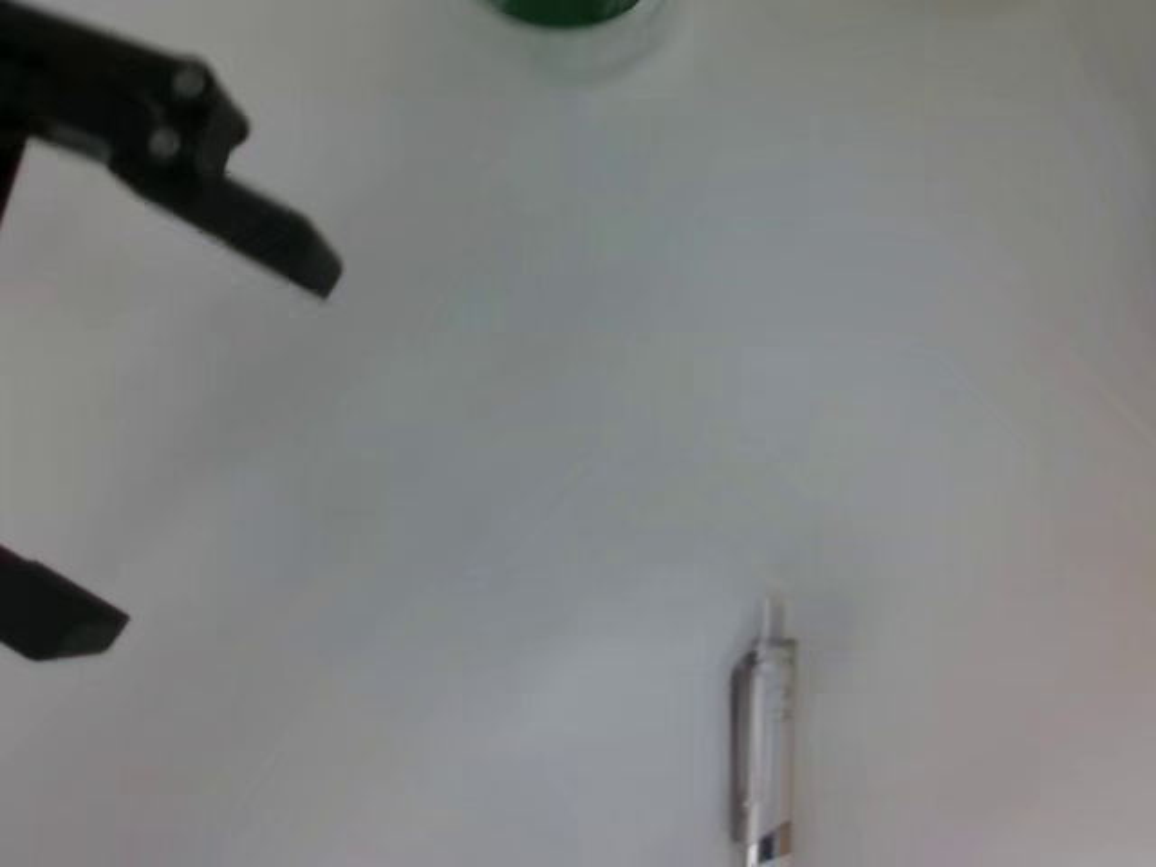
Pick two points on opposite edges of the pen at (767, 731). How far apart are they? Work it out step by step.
Actual size: about 1.5 cm
Opposite edges: (729, 730), (793, 732)
Size in the image = sqrt((793 - 729)^2 + (732 - 730)^2) = 64 px
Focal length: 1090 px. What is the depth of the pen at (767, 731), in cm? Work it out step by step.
Distance from the camera = focal length * actual size / size in the image = 1090 * 1.5 / 64 = 25.5 cm
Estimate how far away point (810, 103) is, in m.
0.30
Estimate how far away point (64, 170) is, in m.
0.32
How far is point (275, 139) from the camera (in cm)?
31.3
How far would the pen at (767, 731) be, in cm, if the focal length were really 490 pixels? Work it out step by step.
Distance from the camera = focal length * actual size / size in the image = 490 * 1.5 / 64 = 11.5 cm
